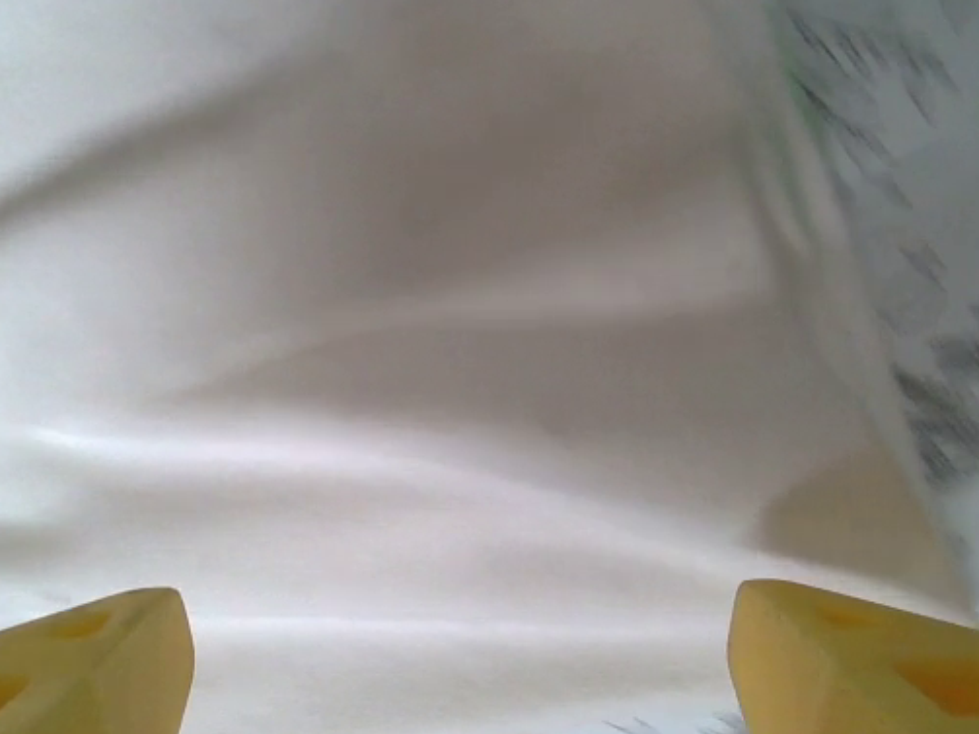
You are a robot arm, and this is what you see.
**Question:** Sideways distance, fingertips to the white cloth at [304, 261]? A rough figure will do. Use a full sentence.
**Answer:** For the fingers to line up with the white cloth at [304, 261], the hand should shift 3 cm left.

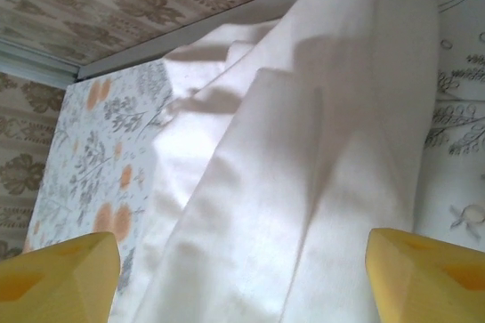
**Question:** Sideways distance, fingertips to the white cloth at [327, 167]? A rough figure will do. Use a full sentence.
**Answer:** For the fingers to line up with the white cloth at [327, 167], the hand should shift 3 cm right.

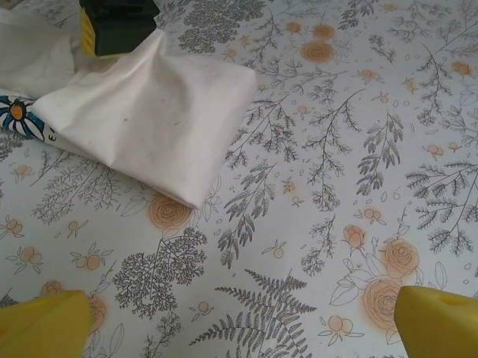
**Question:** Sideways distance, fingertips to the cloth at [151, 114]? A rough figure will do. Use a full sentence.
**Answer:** For the fingers to line up with the cloth at [151, 114], the hand should shift 8 cm left.

